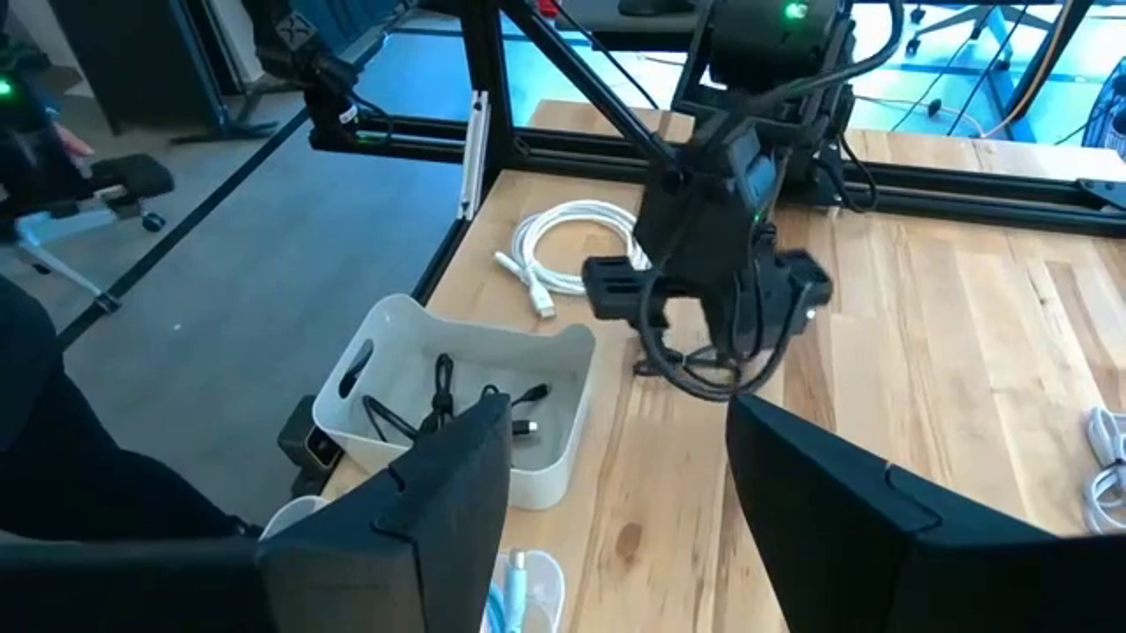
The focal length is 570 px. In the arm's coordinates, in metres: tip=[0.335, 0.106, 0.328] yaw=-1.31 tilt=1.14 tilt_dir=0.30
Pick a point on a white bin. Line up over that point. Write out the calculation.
White bin: at (511, 359)
Where the gripper would land: below the picture
Offset right in the picture ~ -0.090 m
Offset up in the picture ~ 0.275 m
Picture right, in the arm's axes = (cos(yaw), sin(yaw)) = (cos(-1.31), sin(-1.31)) = (0.258, -0.966)
Picture up, in the arm's axes = (-sin(yaw), cos(yaw)) = (0.966, 0.258)
Move = offset right * picture right + offset up * picture up = -0.090 * (0.258, -0.966) + 0.275 * (0.966, 0.258) = (0.242, 0.158) m
Target = tip + move = (0.335, 0.106) + (0.242, 0.158) = (0.577, 0.264) m
Length of the move = sqrt(0.242**2 + 0.158**2) = 0.289 m
Already lined up (within 0.02 m)? 0.289 >= 0.02, so no
